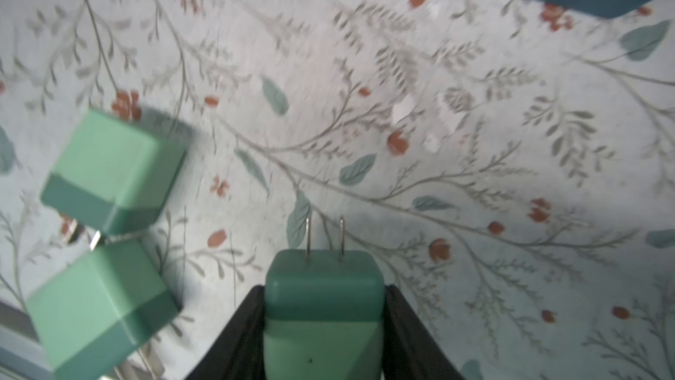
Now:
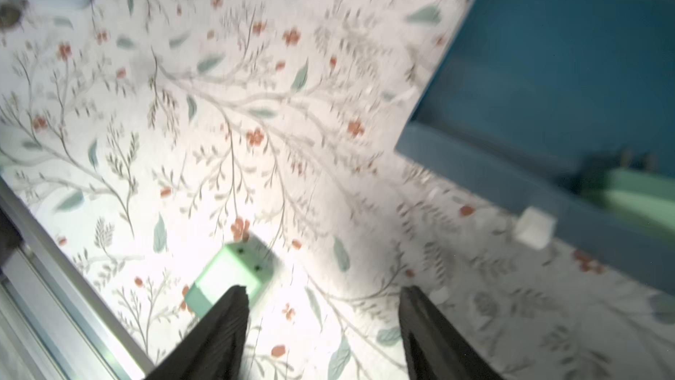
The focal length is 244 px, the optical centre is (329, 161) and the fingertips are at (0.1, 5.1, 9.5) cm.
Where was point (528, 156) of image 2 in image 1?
out of view
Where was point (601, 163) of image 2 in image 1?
out of view
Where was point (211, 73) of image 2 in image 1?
out of view
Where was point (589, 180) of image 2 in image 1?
out of view
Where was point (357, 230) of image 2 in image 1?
[288, 60]
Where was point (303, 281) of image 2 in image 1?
[230, 144]
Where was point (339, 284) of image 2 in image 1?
[279, 132]
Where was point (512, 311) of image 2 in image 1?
[488, 97]
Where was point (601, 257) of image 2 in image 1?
[562, 3]
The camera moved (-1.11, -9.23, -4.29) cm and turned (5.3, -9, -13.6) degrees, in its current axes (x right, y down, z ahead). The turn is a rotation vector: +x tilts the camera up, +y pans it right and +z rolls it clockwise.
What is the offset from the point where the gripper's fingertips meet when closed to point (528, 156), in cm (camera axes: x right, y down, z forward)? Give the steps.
Same point in image 1: out of view, so can't triangulate
Depth by eye ≈ 18.3 cm
Right of the camera = (x − centre x) × depth / focal length = (528 − 329) × 18.3 / 244 = 14.9 cm
Down from the camera = (y − centre y) × depth / focal length = (156 − 161) × 18.3 / 244 = -0.4 cm
From the fingertips = (right, down, depth) − fingertips = (14.9, -0.4, 18.3) − (0.1, 5.1, 9.5) = (14.8, -5.5, 8.8) cm
Between the fingers? no
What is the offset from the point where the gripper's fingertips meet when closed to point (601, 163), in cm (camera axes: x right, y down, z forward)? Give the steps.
Same point in image 1: out of view, so can't triangulate
Depth by eye ≈ 17.5 cm
Right of the camera = (x − centre x) × depth / focal length = (601 − 329) × 17.5 / 244 = 19.5 cm
Down from the camera = (y − centre y) × depth / focal length = (163 − 161) × 17.5 / 244 = 0.1 cm
From the fingertips = (right, down, depth) − fingertips = (19.5, 0.1, 17.5) − (0.1, 5.1, 9.5) = (19.4, -5.0, 8.0) cm
Between the fingers? no
